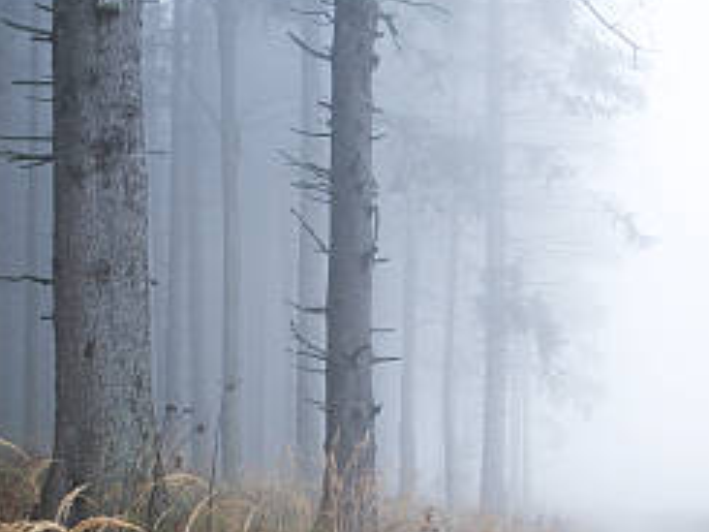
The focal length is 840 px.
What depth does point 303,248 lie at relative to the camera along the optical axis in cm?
1587

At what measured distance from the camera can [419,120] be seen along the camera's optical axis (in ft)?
58.9

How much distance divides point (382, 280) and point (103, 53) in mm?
25662

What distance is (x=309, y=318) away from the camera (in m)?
20.4

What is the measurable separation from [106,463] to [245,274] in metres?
27.1

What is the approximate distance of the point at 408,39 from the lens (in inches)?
822

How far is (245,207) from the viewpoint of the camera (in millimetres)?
30724

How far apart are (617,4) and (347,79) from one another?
11.6 metres

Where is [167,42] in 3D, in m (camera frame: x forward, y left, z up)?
(24.69, 5.37, 6.29)

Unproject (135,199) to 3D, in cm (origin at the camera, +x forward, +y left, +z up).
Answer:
(514, 133, 39)

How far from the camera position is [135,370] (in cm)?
504

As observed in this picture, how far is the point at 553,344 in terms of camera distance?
19321 millimetres

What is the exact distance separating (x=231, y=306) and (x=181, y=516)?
10.4 m

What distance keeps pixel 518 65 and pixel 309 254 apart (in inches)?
280

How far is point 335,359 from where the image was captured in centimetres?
774

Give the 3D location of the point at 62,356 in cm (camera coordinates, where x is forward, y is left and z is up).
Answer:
(496, 175, -55)

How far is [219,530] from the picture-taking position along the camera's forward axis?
5466 mm
